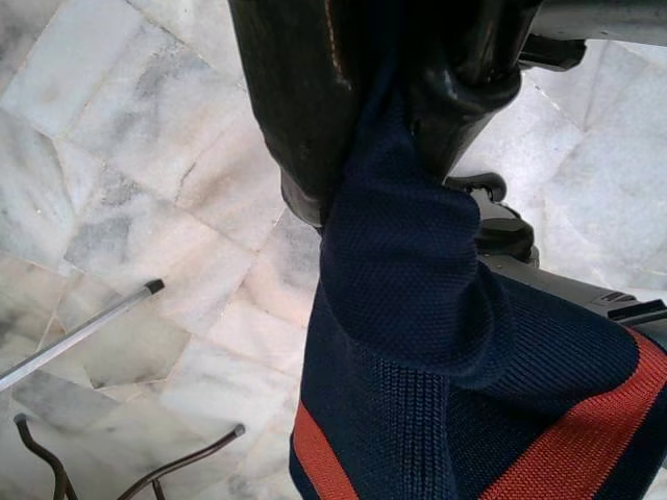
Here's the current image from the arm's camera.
The camera sees the point at (112, 391) at a depth of 103.1 centimeters.
For the point at (211, 288) versus the point at (133, 414), closer to the camera is the point at (211, 288).
The distance from the camera to the point at (270, 431) minus the distance to the point at (254, 299) comes out to 17.0 centimeters.
